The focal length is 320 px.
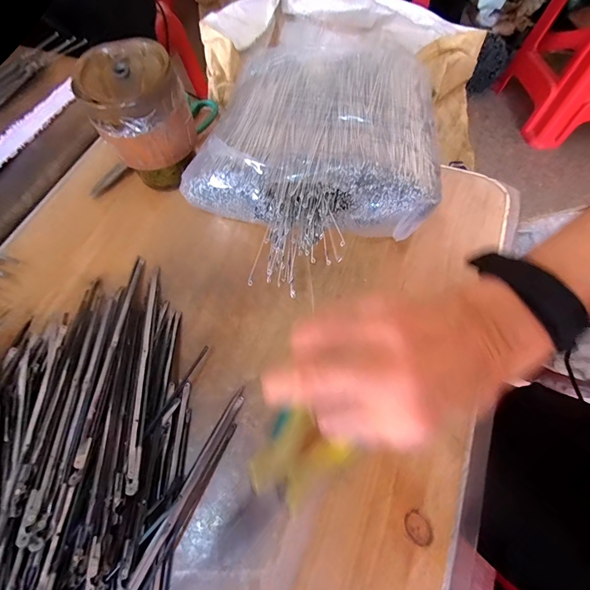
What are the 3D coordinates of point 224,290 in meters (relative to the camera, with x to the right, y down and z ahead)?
(-0.066, -0.005, 0.303)

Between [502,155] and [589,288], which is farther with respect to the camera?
[502,155]

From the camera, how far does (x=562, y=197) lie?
1104 millimetres

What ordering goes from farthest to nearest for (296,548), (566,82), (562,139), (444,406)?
1. (562,139)
2. (566,82)
3. (296,548)
4. (444,406)

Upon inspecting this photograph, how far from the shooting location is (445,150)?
38.8cm

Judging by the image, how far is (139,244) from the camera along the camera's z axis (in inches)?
13.23

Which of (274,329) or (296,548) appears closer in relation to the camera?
(296,548)

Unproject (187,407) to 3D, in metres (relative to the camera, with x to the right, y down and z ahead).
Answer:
(-0.085, 0.090, 0.258)

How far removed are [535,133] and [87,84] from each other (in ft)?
4.848

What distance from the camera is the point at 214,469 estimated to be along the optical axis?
0.794 feet

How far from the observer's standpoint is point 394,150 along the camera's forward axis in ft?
0.878

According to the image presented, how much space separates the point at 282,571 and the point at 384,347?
17.3 centimetres

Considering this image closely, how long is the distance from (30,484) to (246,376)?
149 millimetres

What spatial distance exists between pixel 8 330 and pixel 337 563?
1.020 ft

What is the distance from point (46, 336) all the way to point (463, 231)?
38.8 centimetres

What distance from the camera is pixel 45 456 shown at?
0.691ft

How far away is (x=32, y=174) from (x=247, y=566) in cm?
44.3

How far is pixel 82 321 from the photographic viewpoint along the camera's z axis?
0.926 ft

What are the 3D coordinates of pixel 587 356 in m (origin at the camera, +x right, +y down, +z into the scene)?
(0.380, 0.080, 0.422)

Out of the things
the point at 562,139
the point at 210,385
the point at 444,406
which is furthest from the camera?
the point at 562,139

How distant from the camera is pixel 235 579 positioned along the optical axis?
212 millimetres

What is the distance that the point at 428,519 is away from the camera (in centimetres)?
22.5

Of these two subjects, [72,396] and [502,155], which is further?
[502,155]
